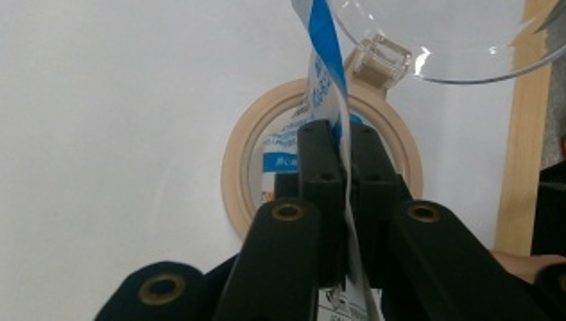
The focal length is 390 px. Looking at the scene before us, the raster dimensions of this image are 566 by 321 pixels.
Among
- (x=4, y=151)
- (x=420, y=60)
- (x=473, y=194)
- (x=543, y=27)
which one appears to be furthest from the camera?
(x=473, y=194)

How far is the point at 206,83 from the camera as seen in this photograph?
9.58 inches

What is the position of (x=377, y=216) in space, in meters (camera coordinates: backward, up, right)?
(-0.084, -0.012, 0.021)

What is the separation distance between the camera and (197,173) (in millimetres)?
234

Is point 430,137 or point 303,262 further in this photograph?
point 430,137

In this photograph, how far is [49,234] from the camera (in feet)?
0.71

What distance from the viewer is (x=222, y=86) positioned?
0.24m

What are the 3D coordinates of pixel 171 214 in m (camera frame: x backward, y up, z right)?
(-0.228, -0.031, -0.064)

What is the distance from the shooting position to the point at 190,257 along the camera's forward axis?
225 millimetres

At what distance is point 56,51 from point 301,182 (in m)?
0.21

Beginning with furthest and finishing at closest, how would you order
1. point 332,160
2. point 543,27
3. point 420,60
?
point 420,60
point 543,27
point 332,160

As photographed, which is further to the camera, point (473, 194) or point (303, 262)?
point (473, 194)

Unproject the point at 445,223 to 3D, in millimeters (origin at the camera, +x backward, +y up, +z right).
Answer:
(-73, -12, 31)

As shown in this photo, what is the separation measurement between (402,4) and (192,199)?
0.660ft

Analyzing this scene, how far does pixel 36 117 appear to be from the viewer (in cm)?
22.6

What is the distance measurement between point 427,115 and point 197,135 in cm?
15.5

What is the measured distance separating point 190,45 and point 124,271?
138 millimetres

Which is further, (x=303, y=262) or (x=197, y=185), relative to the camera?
(x=197, y=185)

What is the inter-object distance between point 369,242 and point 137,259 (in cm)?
17.3

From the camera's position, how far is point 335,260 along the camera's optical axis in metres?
0.09

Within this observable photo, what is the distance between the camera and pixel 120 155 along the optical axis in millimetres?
229

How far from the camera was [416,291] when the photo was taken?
0.213ft

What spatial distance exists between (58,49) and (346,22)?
18.3 cm
